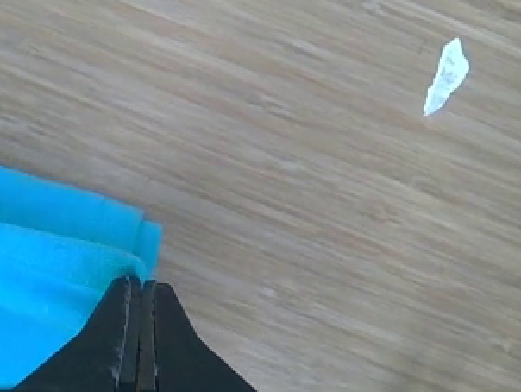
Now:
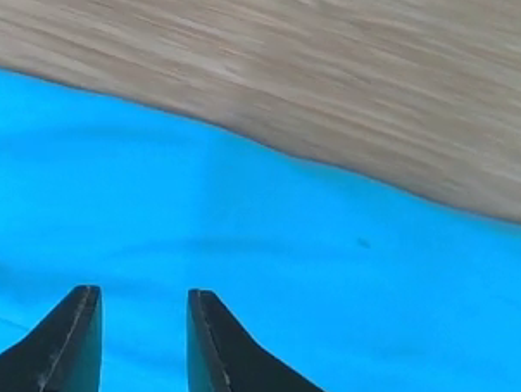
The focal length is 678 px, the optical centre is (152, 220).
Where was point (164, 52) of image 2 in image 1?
out of view
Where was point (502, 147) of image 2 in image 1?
out of view
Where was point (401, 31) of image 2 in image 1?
out of view
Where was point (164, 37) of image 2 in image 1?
out of view
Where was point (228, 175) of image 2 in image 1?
out of view
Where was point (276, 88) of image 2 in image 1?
out of view
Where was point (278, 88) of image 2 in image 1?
out of view
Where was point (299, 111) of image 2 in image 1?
out of view
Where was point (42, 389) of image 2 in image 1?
on the gripper
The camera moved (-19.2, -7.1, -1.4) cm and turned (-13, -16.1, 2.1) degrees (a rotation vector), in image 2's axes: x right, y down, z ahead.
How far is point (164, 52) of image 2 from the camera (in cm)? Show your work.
In image 1: out of view, so can't triangulate
Depth by eye ≈ 26.8 cm
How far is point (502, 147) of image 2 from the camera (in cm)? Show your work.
In image 1: out of view, so can't triangulate
Depth by eye ≈ 24.1 cm
